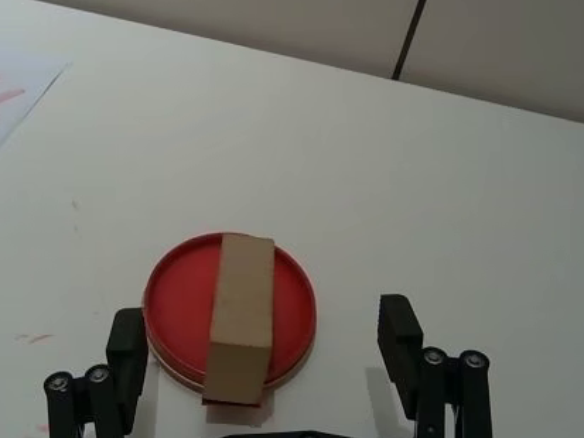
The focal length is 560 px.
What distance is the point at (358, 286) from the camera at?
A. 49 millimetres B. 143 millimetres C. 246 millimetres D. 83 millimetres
C. 246 millimetres
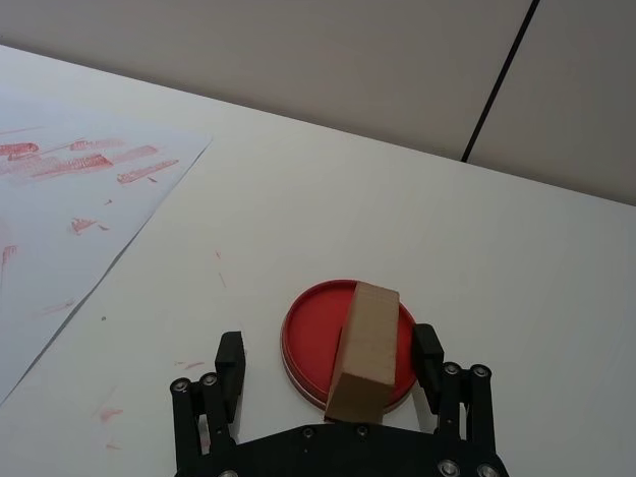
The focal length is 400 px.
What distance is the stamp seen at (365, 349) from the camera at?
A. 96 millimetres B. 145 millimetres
B. 145 millimetres
